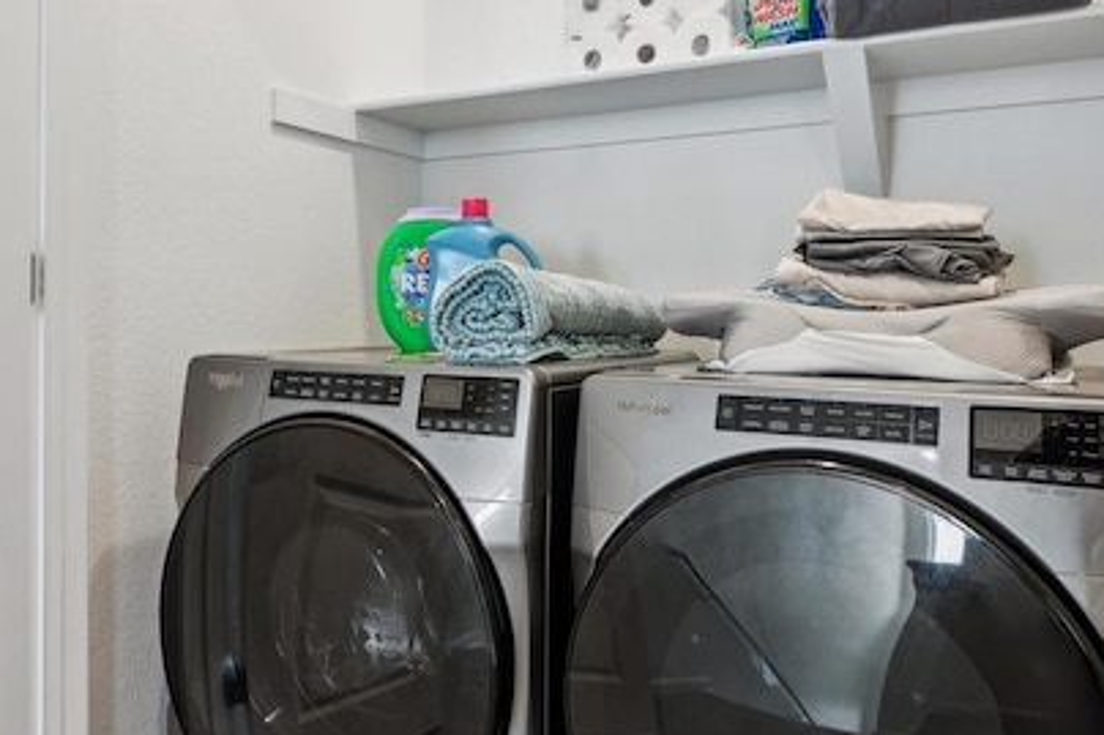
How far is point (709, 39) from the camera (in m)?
1.75
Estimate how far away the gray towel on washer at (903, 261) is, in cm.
130.9
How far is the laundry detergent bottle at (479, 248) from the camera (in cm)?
165.2
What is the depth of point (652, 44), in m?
1.80
